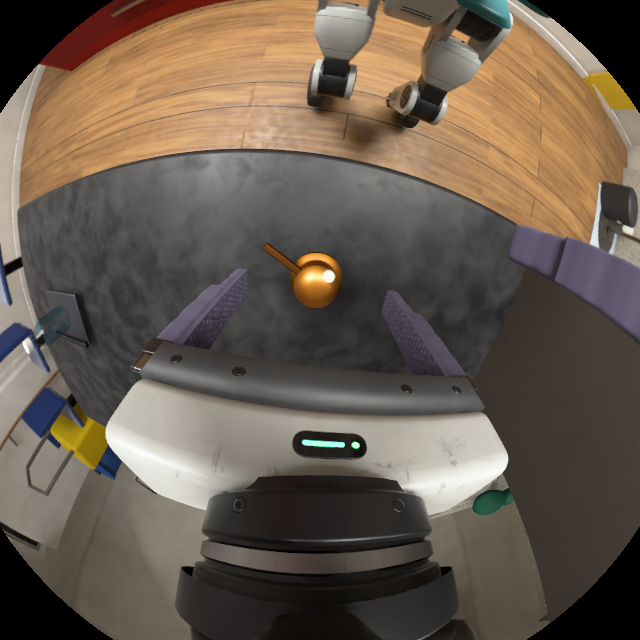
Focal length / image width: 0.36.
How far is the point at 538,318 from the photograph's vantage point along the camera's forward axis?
79.1 cm

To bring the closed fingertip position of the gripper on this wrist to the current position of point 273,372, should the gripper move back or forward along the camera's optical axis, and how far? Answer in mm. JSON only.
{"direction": "back", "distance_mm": 133}

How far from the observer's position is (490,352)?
113.7cm

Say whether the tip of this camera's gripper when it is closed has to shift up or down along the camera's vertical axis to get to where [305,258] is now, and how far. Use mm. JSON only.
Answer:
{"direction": "up", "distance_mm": 43}

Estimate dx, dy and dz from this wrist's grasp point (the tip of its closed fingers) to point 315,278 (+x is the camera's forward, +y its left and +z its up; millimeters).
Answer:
(23, 2, 15)

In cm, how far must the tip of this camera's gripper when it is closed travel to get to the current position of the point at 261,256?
10.9

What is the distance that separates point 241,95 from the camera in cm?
64.2

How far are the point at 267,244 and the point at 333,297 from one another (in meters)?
0.089

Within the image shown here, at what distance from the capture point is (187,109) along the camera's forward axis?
64.0cm

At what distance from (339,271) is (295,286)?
0.058m

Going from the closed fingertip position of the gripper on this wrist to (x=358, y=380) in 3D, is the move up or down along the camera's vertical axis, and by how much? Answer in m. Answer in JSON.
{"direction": "down", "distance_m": 0.047}

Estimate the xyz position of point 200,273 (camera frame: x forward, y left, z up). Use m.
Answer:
(0.279, 0.163, 0.063)

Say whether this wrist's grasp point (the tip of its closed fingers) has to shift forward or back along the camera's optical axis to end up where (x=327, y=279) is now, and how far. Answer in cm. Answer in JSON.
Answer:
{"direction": "forward", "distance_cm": 2.1}

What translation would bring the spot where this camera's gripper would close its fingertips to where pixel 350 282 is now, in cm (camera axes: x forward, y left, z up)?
(8.3, -4.2, 2.1)

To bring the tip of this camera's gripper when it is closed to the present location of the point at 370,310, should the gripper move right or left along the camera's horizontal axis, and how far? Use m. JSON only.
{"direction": "right", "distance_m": 0.072}

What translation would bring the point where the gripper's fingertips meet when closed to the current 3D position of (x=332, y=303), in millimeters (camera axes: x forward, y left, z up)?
(97, -19, -5)

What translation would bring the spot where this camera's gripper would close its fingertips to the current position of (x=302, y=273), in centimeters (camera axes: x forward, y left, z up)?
(2.5, 1.5, 2.1)

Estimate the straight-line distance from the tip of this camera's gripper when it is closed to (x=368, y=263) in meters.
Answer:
0.105

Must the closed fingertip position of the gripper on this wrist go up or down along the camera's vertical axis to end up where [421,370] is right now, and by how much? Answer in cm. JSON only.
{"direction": "down", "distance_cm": 5.7}

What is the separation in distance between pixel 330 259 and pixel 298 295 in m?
0.057
